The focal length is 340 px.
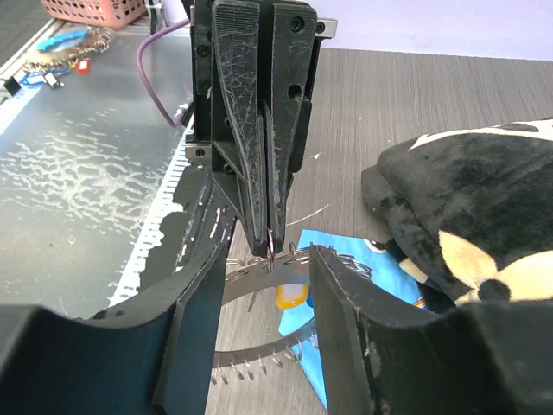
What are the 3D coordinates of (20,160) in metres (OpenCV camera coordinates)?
(-0.424, -0.086, 0.565)

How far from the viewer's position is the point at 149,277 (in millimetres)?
440

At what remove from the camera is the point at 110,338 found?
0.156 ft

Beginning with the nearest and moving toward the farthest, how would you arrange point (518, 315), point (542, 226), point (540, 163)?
point (518, 315) → point (542, 226) → point (540, 163)

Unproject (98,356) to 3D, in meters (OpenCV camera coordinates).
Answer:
(-0.026, 0.022, 0.050)

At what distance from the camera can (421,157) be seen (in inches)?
14.73

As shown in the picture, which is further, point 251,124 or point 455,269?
point 455,269

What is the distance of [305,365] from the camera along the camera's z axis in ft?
1.191

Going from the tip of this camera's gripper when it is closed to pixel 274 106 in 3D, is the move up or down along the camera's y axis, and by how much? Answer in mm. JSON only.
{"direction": "up", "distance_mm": 71}

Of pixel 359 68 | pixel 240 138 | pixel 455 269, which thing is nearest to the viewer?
pixel 240 138

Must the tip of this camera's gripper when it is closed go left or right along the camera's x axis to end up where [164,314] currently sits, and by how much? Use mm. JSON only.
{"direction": "left", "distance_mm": 21}

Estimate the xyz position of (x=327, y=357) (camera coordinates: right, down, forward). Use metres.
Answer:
(0.018, 0.048, 0.111)

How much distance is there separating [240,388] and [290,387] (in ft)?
0.178

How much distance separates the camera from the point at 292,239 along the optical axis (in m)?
0.466

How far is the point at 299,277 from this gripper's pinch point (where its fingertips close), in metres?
0.042

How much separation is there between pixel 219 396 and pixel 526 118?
2.151 ft

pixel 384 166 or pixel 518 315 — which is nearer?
pixel 518 315

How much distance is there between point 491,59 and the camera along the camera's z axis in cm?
68.9

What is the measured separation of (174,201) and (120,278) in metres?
0.133

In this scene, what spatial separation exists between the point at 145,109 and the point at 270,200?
550 mm

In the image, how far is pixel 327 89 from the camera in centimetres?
64.9

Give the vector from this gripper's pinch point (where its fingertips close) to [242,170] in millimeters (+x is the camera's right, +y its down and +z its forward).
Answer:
(-14, -40, 37)

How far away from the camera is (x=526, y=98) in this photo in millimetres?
615

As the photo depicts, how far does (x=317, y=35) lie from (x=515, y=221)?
229mm

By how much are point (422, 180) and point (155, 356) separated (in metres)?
0.356

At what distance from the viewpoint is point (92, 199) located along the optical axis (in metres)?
0.514

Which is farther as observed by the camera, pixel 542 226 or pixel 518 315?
pixel 542 226
